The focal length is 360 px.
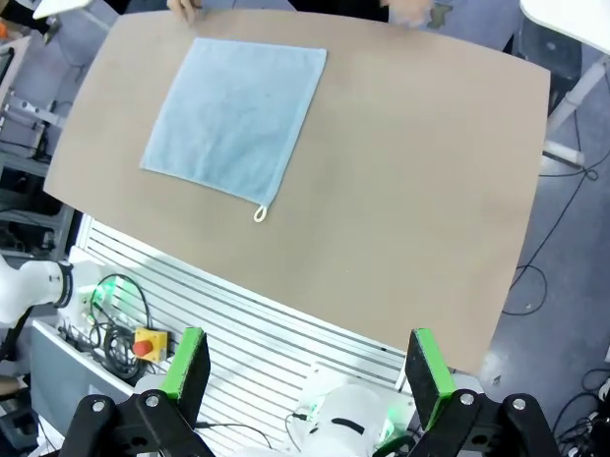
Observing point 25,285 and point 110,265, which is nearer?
point 25,285

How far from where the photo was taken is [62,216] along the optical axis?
181.8 centimetres

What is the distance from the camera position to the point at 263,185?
0.665m

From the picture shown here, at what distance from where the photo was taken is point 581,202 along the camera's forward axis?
1.234 metres

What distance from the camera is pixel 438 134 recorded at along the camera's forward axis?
1.937 feet

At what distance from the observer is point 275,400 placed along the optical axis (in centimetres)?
74.5

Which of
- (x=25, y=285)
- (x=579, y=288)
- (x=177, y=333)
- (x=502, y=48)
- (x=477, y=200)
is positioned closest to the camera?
(x=477, y=200)

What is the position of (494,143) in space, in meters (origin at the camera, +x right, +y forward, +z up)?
(0.336, 0.562, 0.151)

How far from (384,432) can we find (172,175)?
2.290ft

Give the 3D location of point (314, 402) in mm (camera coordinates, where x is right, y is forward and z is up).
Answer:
(19, 707, -374)

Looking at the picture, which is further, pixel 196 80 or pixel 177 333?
pixel 177 333

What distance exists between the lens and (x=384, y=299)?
582 mm

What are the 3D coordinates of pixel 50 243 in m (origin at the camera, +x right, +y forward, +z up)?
(-1.600, 1.847, -0.088)

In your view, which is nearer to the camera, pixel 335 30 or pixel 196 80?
pixel 335 30

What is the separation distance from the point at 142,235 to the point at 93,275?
1.015 ft

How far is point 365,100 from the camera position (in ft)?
2.079

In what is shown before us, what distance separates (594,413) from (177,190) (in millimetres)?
1855

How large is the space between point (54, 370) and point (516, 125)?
138.2 cm

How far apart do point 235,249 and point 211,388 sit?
38.6cm

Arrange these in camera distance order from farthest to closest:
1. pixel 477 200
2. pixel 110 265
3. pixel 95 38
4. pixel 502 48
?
pixel 95 38 → pixel 502 48 → pixel 110 265 → pixel 477 200

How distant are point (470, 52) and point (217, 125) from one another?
53.7 centimetres

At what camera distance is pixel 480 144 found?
22.37 inches

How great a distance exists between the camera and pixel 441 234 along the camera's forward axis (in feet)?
1.870
